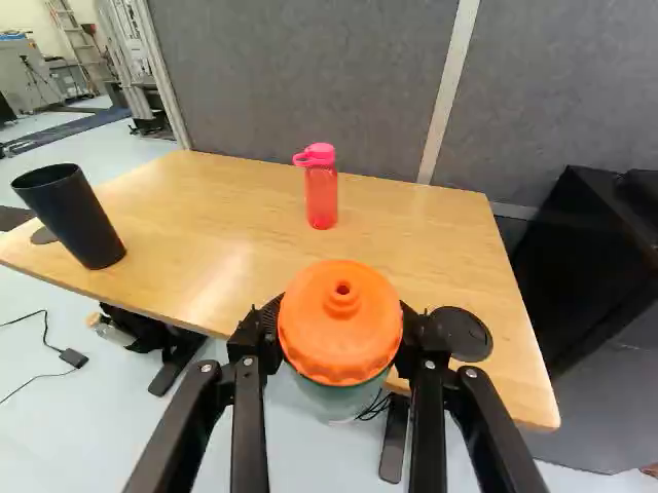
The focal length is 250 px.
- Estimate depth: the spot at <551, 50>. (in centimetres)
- around 51.4 centimetres
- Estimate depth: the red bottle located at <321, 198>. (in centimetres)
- around 50.8 centimetres
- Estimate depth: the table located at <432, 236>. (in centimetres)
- around 55.6 centimetres
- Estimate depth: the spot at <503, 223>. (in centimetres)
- around 78.9 centimetres
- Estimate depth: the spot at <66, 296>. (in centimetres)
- around 125.6 centimetres
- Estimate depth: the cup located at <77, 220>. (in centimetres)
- around 37.3 centimetres
